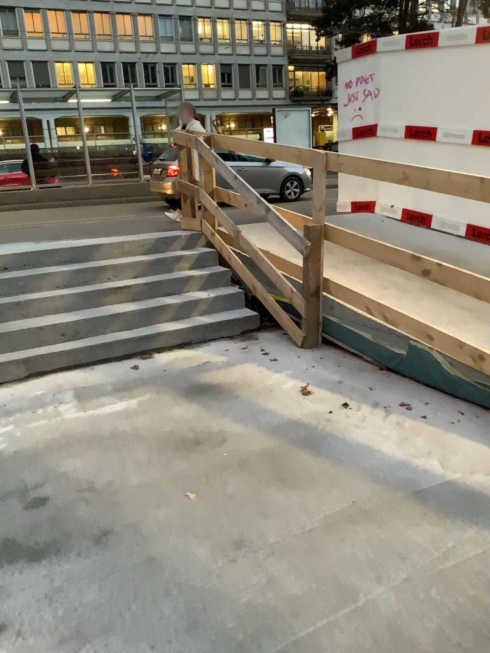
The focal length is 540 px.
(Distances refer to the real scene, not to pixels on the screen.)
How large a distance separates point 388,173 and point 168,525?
241 centimetres

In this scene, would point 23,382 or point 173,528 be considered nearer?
point 173,528

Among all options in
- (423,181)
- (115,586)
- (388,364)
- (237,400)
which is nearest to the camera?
(115,586)

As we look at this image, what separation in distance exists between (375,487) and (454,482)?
36cm

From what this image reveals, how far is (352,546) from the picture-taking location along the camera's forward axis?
6.77ft

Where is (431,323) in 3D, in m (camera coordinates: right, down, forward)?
(1.20, 0.03, 3.46)

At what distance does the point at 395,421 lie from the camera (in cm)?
307

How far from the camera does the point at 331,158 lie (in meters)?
3.86

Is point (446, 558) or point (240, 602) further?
point (446, 558)

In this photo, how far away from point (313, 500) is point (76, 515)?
1.05 metres

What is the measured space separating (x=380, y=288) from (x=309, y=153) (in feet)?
3.93

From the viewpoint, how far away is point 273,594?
1851 mm

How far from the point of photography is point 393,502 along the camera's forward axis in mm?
2320

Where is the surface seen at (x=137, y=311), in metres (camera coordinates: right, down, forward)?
(-0.95, -0.07, 4.84)

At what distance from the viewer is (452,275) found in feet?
10.4

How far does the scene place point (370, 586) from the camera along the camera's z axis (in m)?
1.85

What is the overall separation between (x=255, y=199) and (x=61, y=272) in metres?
1.90

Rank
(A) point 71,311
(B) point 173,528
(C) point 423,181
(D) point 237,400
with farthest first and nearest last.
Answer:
(A) point 71,311 > (D) point 237,400 > (C) point 423,181 > (B) point 173,528

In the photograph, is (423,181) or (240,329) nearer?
(423,181)

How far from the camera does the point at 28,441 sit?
3.17 metres

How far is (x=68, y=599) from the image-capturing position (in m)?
1.90

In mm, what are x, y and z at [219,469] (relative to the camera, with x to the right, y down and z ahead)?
(-122, 748, 2699)

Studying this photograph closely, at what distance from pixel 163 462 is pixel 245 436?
0.49m
